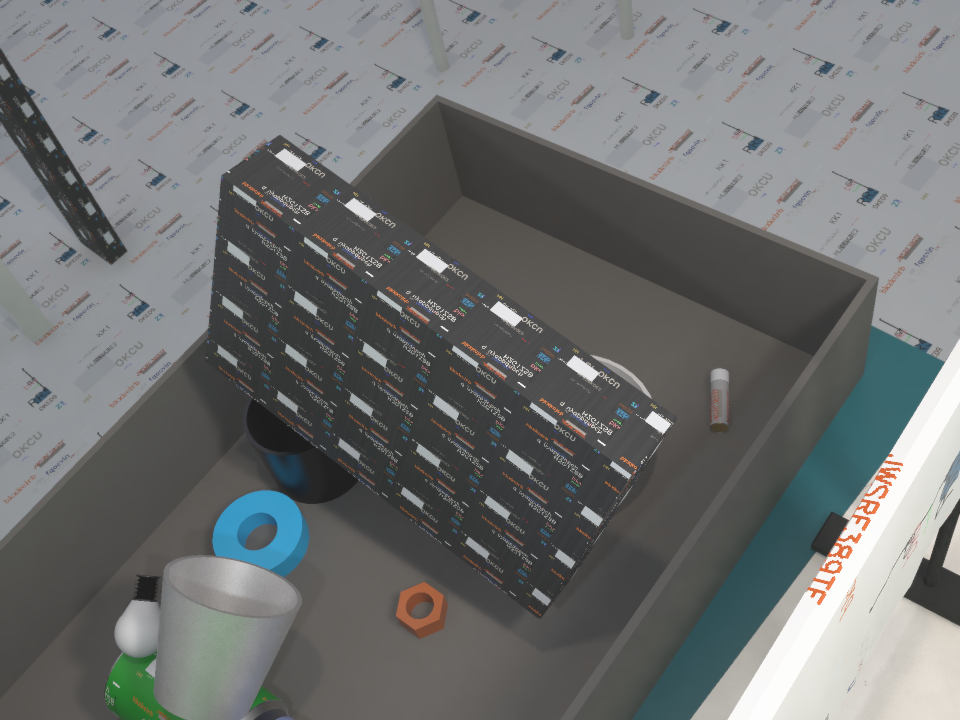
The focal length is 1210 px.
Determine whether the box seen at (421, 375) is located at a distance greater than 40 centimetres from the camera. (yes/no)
Yes.

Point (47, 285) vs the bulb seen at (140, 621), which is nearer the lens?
bulb seen at (140, 621)

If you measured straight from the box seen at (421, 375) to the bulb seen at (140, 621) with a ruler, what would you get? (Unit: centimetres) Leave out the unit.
26.5

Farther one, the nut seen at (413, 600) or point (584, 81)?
point (584, 81)

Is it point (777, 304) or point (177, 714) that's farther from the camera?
point (777, 304)

